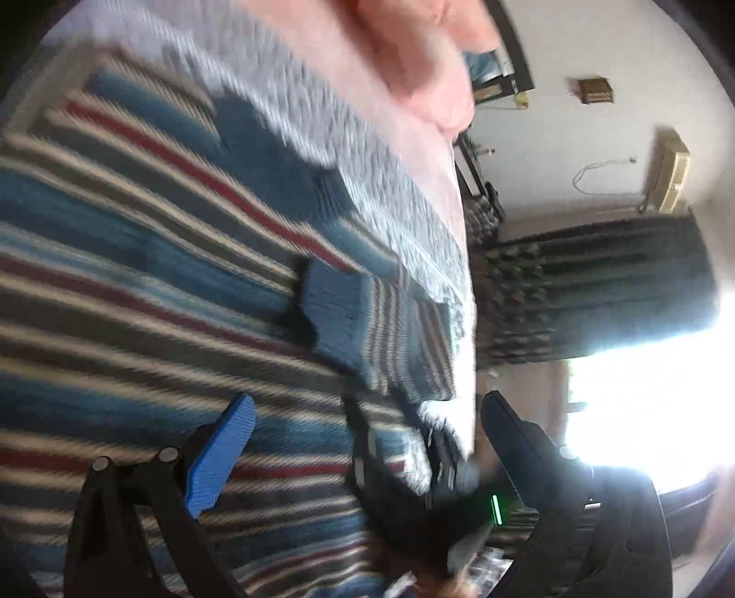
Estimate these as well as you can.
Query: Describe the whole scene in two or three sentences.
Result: A striped knitted garment in blue, cream, dark and red tones is spread out on a grey textured surface, with one sleeve folded over. Soft pink fabric lies beyond it, and dark gripper parts are visible in the lower part of the view. In the background are a pale wall, a dark curtain and a very bright window.
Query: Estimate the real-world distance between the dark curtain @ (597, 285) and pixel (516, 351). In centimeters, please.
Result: about 97.0 centimetres
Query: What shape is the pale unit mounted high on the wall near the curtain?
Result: It is a long rectangular box.
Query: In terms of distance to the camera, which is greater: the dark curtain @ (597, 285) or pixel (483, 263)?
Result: pixel (483, 263)
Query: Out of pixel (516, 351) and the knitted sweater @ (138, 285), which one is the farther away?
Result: pixel (516, 351)
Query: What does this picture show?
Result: It shows a tilted wide-angle view of a striped knitted sweater laid out in a room, with robot grippers near it.
